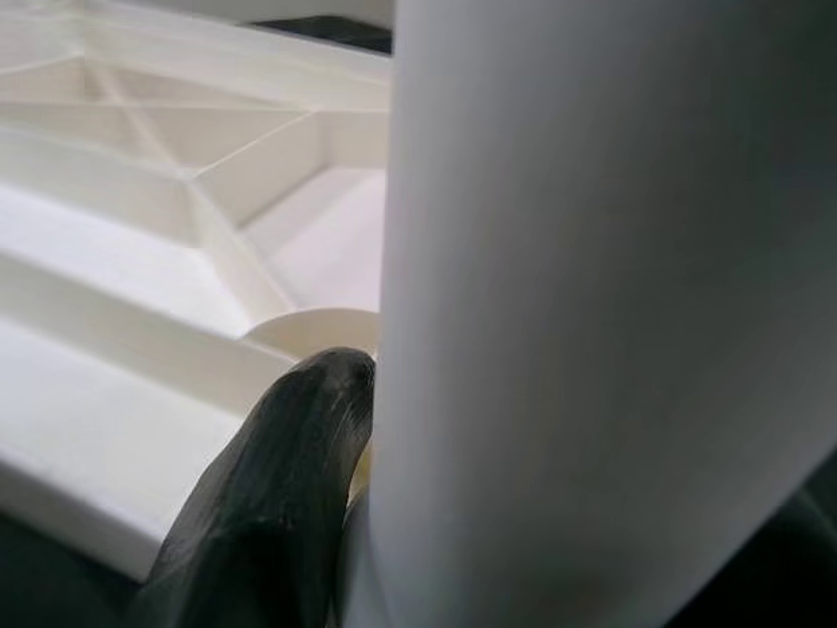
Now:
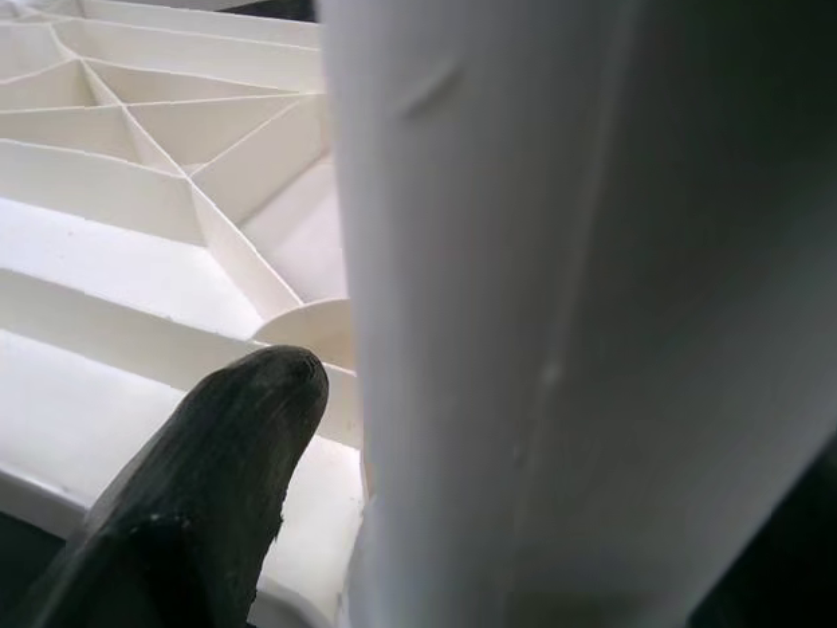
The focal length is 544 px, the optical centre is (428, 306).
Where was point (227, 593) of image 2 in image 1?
on the gripper
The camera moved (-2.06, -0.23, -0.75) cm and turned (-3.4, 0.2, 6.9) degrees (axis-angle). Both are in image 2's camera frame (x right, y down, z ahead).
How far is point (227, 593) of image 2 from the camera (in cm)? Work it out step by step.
In image 1: it moves with the camera, so can't triangulate
Estimated depth ≈ 6.3 cm
